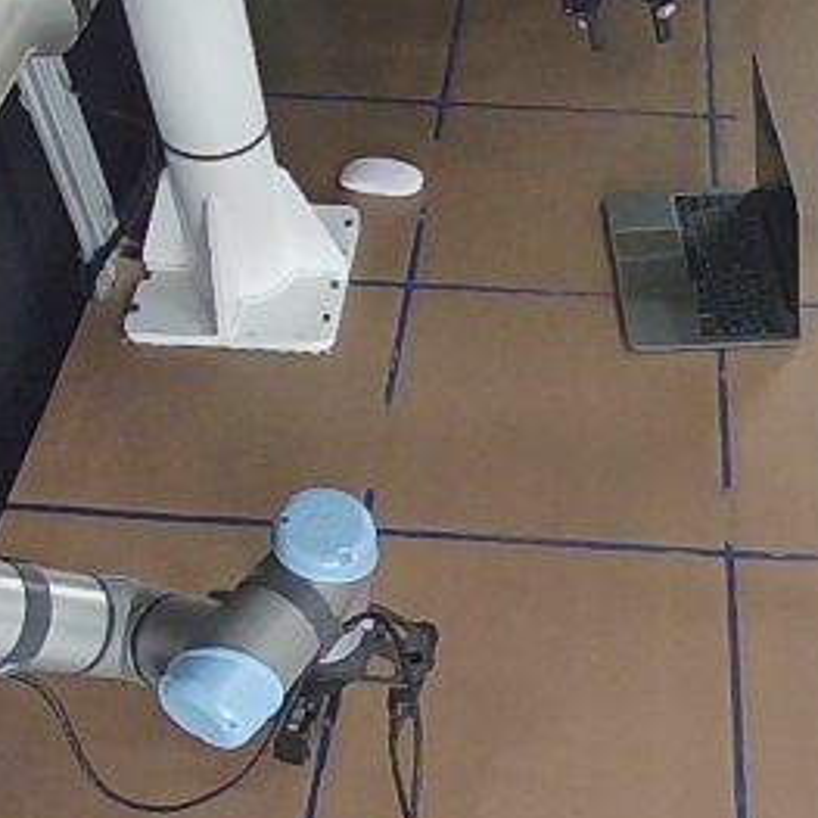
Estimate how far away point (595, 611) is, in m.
1.195
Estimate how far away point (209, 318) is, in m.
1.416
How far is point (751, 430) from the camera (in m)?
1.336
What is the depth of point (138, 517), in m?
1.263
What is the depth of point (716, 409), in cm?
135.9
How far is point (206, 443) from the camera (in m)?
1.322
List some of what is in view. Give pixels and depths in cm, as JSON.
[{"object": "grey open laptop", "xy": [723, 265], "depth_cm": 149.5}]
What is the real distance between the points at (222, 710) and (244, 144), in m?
0.764
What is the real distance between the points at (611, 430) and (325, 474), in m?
0.334
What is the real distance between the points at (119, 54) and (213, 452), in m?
0.424
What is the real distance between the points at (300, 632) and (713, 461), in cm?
64.8
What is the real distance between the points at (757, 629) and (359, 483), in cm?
46.7
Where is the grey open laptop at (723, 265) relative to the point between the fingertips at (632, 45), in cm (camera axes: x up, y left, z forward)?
-21.2, -13.4, 16.4
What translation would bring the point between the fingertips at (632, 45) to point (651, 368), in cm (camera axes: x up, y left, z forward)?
-36.3, -3.0, 6.7
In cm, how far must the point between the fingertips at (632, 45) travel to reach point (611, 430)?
44.7
